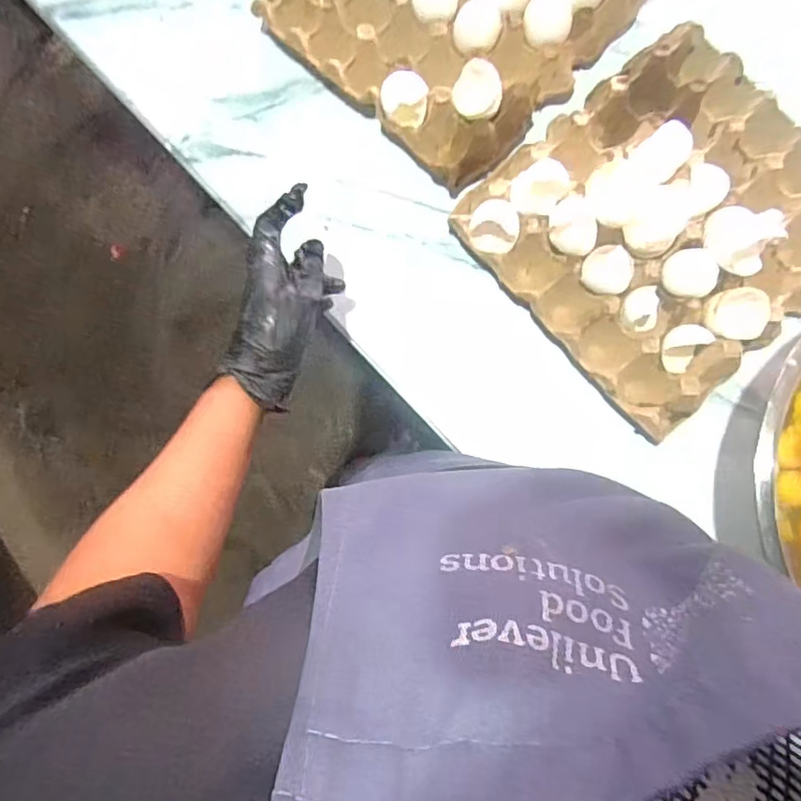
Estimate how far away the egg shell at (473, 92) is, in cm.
51.4
